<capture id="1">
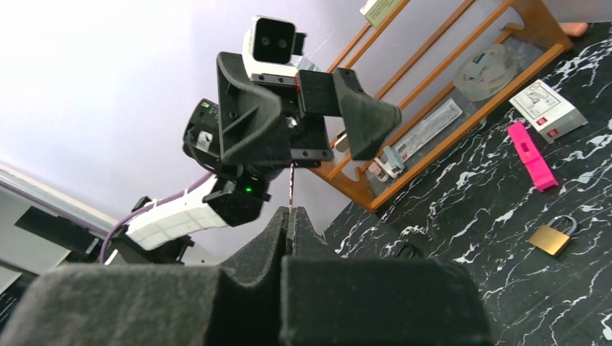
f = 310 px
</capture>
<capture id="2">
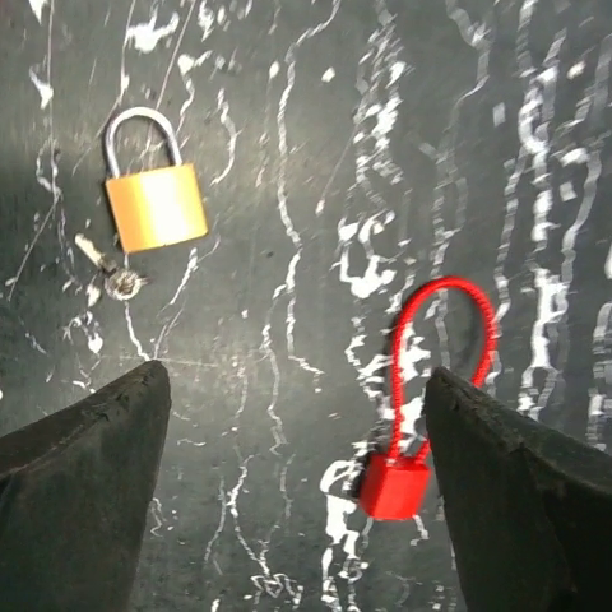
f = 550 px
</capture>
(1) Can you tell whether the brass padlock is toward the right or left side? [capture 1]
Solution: Right.
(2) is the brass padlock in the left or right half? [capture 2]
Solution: Left.
